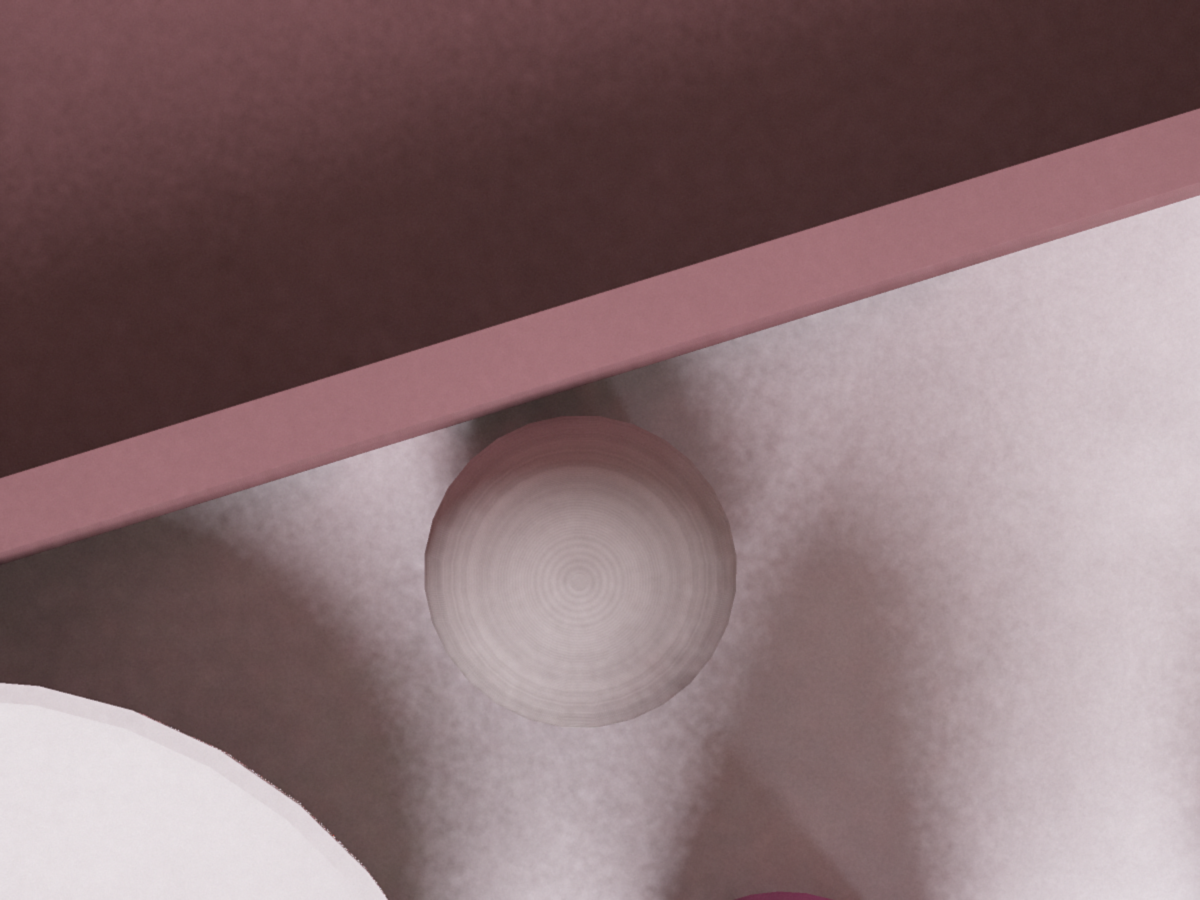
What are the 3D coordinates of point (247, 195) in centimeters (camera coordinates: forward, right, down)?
(35.9, -6.4, -4.6)

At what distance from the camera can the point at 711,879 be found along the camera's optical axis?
14.29 inches

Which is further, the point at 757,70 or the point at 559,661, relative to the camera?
the point at 757,70

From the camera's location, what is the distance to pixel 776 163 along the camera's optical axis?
1.177 ft

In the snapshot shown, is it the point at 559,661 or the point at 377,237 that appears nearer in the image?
the point at 559,661

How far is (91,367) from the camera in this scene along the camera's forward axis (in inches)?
14.13

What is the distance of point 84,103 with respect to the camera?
358 mm

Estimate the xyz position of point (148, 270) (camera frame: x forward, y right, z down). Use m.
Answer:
(0.359, -0.082, -0.033)

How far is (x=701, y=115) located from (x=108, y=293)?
113 millimetres

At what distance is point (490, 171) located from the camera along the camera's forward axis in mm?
359

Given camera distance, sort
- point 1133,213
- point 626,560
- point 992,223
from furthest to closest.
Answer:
1. point 1133,213
2. point 626,560
3. point 992,223

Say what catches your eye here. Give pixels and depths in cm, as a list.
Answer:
- ball [580, 571]: 30.9 cm

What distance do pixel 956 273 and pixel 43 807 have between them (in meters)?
0.191

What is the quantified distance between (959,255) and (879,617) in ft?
0.315

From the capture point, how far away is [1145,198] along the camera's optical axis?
0.941 ft

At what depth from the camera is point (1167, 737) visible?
0.363 metres

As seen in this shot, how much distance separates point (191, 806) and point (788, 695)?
0.109m

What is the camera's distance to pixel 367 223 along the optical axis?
35.9 centimetres
